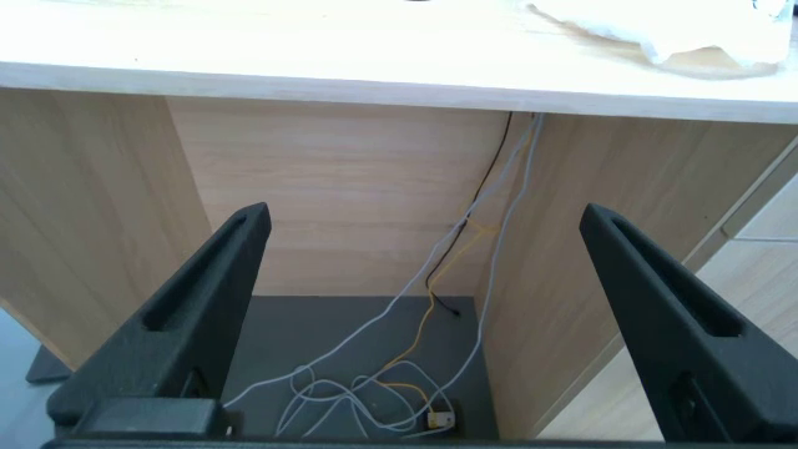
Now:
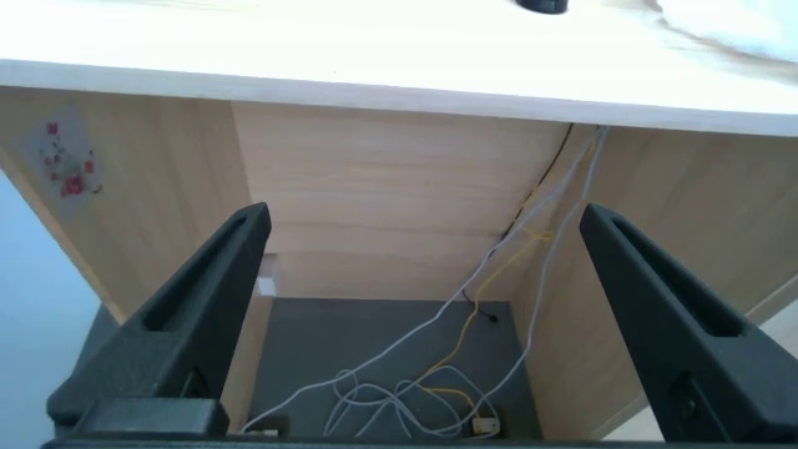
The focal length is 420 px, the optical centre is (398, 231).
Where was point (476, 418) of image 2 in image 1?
[431, 412]
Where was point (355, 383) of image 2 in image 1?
[312, 379]
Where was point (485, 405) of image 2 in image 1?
[441, 399]
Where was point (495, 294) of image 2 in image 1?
[452, 289]
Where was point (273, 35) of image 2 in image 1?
[91, 21]
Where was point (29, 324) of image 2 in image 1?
out of view
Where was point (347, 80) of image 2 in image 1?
[130, 61]
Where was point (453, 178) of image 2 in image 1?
[398, 172]
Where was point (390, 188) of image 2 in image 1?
[337, 183]
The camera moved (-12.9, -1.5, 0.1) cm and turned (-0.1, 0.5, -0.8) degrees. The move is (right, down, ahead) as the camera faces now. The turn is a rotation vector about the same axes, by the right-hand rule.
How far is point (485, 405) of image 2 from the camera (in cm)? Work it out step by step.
Match in image 1: (441, 399)
Lens distortion: small
Corrected for the turn = (441, 399) rotated by (0.1, -0.5, 0.8) degrees = (435, 399)
Parallax in x = 435 - 485 = -50 px
Pixels from centre = 435 - 398 = 37 px
Depth = (focal length * move right - pixels from centre * move ahead) / parallax = (420 * (-12.9) - 37 * 0.1) / (-50) = (-5418 - 3.7) / (-50) = -5421.7 / (-50) = 108.4 cm
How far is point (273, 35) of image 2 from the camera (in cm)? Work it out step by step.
Match in image 1: (91, 21)
Lens distortion: small
Corrected for the turn = (91, 21) rotated by (0.1, -0.5, 0.8) degrees = (88, 14)
Parallax in x = 88 - 273 = -185 px
Pixels from centre = 88 - 398 = -310 px
Depth = (focal length * move right - pixels from centre * move ahead) / parallax = (420 * (-12.9) - (-310) * 0.1) / (-185) = (-5418 - (-31)) / (-185) = -5387 / (-185) = 29.1 cm
